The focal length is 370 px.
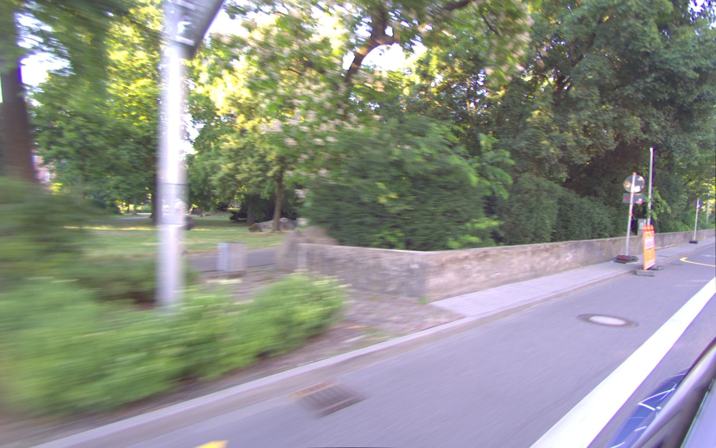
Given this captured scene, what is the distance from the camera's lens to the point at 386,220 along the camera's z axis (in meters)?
7.68

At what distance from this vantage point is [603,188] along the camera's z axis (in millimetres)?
17077

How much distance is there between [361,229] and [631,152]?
57.0 feet

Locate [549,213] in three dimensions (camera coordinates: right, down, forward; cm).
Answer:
(646, -19, 1219)

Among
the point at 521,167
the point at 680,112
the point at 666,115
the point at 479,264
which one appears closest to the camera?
the point at 479,264

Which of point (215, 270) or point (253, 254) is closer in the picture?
point (215, 270)

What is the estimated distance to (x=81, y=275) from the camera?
4.53m

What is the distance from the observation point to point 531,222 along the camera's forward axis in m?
11.6

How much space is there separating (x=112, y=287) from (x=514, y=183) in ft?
37.7

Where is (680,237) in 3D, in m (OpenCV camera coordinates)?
(19.11, 1.00, 21.59)

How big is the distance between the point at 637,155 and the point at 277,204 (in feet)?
63.6

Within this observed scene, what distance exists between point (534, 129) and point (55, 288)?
490 inches

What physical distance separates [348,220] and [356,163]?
121cm

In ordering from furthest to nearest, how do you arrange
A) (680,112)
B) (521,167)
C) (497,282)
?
1. (680,112)
2. (521,167)
3. (497,282)

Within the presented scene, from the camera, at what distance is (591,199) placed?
15.4m

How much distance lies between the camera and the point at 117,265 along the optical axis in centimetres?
554

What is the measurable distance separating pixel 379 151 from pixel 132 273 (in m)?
5.03

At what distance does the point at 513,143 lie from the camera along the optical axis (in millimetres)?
12763

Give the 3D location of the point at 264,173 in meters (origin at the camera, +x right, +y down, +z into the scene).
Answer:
(-4.72, -2.35, 19.67)

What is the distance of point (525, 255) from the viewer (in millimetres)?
8281

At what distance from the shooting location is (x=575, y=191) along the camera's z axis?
1607cm

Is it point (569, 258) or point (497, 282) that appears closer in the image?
point (497, 282)
